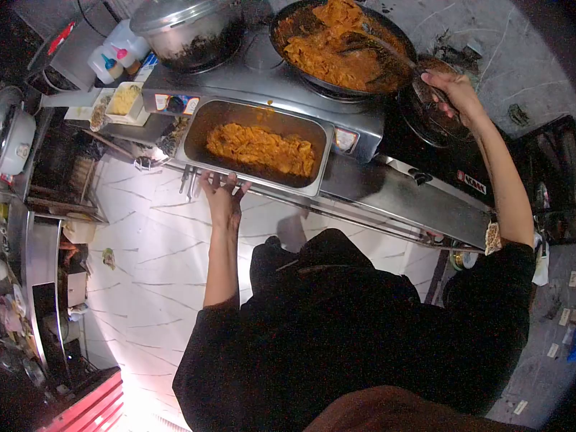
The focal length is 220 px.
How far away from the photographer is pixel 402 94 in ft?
1.562

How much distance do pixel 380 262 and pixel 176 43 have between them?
6.043ft

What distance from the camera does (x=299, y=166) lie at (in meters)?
0.523

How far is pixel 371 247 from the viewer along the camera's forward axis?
168.1cm

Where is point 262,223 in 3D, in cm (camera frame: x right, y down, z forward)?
(-17.2, 5.1, 147.0)

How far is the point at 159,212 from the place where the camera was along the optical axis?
4.669 ft

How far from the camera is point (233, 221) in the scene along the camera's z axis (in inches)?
15.55

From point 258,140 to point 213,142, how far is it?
0.114 m

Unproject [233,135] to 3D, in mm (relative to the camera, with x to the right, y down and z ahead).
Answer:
(-138, -205, 529)

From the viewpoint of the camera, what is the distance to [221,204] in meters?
0.379

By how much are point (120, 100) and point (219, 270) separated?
72.9cm

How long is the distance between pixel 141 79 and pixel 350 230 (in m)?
1.413

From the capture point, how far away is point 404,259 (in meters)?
1.512

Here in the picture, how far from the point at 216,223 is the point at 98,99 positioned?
915 mm

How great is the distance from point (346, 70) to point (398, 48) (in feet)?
0.690

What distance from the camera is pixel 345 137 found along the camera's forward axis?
50.8cm

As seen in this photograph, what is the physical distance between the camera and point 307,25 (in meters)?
0.444

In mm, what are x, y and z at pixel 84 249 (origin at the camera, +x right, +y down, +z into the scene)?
(-1965, 345, 1439)
